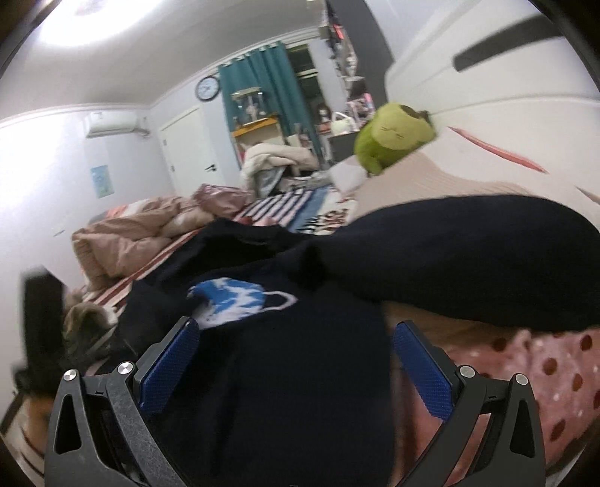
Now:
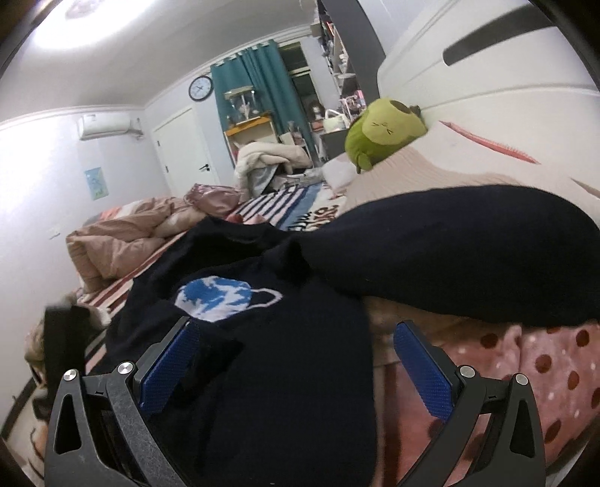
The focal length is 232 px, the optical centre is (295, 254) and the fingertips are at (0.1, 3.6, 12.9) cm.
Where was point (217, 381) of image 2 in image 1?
[223, 381]
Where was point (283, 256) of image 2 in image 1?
[299, 260]
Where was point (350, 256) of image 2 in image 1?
[369, 261]
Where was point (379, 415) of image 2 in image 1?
[397, 416]
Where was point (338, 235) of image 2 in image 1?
[352, 240]
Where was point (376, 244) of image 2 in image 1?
[394, 250]
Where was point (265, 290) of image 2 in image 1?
[278, 293]
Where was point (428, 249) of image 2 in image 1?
[445, 256]
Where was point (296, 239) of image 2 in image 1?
[314, 243]
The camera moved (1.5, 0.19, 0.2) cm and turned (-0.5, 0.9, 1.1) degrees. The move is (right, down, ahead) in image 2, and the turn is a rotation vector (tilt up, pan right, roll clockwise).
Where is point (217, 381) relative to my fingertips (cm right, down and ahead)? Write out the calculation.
In image 1: (223, 381)
Lens distortion: too large to triangulate
Depth ≈ 20.1 cm
Right of the camera ≈ -8.0 cm
Down from the camera ≈ 12.9 cm
Offset = (right, down, depth) − fingertips = (-8.0, 12.9, 20.1) − (0.1, 3.6, 12.9) = (-8.1, 9.3, 7.2) cm
Is that point where the fingertips would close? no
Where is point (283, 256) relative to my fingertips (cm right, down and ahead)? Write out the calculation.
In image 1: (299, 260)
Lens distortion: too large to triangulate
Depth ≈ 29.2 cm
Right of the camera = (x − centre x) × depth / focal length = (283 − 295) × 29.2 / 232 = -1.5 cm
Down from the camera = (y − centre y) × depth / focal length = (256 − 254) × 29.2 / 232 = 0.3 cm
Offset = (right, down, depth) − fingertips = (-1.5, 0.3, 29.2) − (0.1, 3.6, 12.9) = (-1.6, -3.3, 16.3) cm
Is that point where the fingertips would close? no
